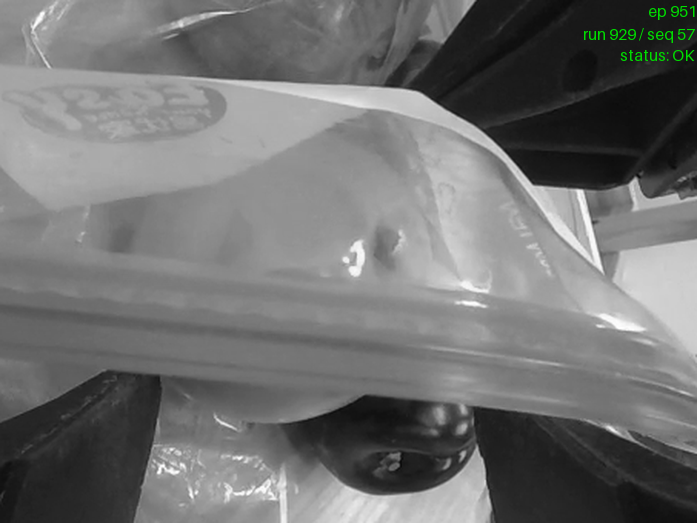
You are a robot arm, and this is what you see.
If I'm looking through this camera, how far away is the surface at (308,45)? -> I'd estimate 17.3 cm.
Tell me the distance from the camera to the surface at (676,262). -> 70.4 cm or so.
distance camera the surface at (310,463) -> It's 21.6 cm away.
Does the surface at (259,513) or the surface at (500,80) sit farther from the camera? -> The surface at (259,513) is the farther one.
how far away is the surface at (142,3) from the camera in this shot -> Its depth is about 18.2 cm.
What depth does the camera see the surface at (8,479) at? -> Approximately 7.5 cm.
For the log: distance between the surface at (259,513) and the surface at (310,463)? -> I get 3.1 cm.
